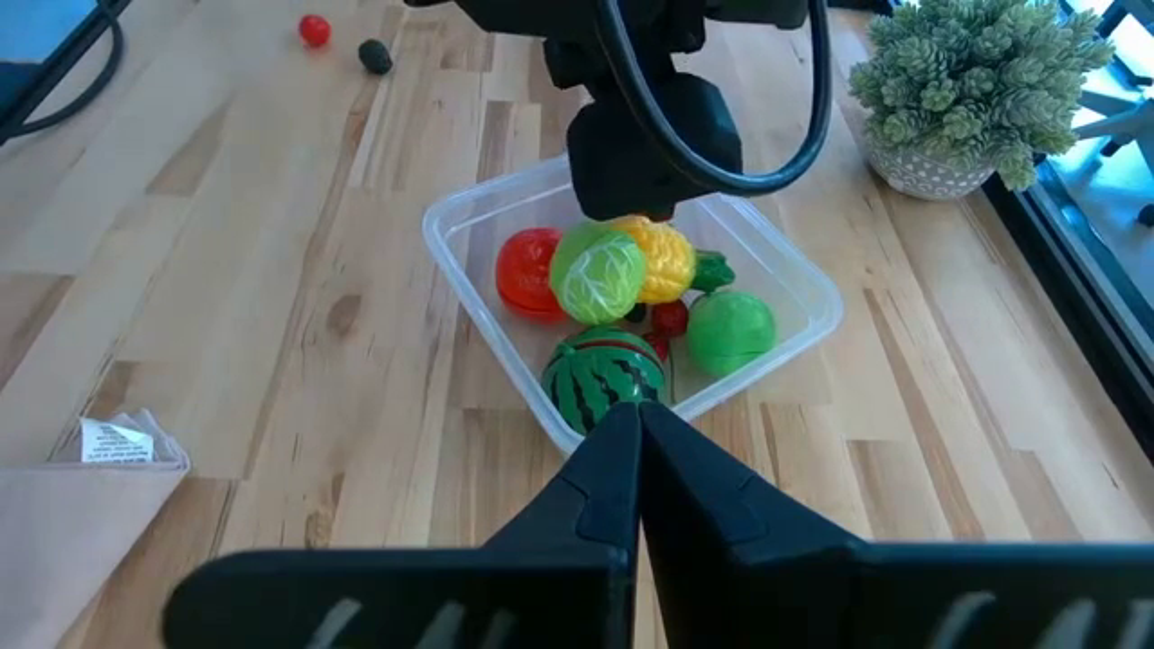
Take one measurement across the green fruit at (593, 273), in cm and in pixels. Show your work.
True size ≈ 4.7 cm
Endpoints: (552, 260), (639, 289)
Size in pixels = √((639 − 552)² + (289 − 260)²) = 92 px
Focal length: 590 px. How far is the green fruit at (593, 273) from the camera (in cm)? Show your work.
Depth = focal length × true size ÷ size in pixels = 590 × 4.7 ÷ 92 = 30.1 cm
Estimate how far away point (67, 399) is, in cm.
30.7
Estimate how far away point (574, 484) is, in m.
0.07
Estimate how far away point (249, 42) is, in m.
0.53
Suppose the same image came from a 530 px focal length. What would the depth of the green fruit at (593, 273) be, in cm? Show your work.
Depth = focal length × true size ÷ size in pixels = 530 × 4.7 ÷ 92 = 27.1 cm
